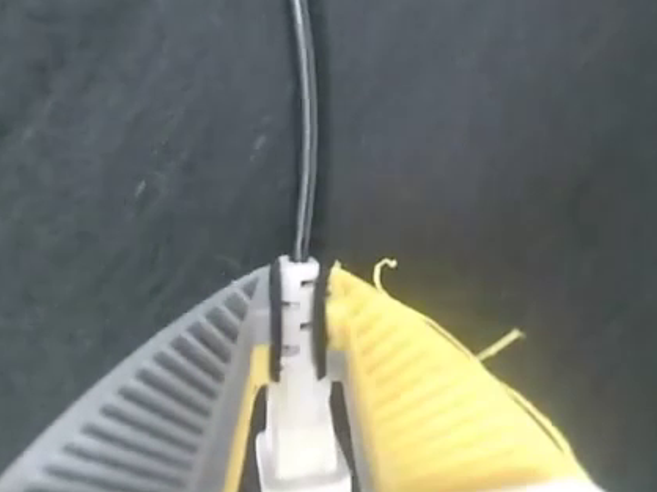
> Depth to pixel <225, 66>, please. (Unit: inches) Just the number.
4.4
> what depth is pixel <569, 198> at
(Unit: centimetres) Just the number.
12.3
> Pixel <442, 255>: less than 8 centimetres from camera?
nope
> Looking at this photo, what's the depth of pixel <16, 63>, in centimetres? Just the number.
11.0
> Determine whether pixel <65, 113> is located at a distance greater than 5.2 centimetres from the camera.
yep
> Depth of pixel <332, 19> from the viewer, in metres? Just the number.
0.109
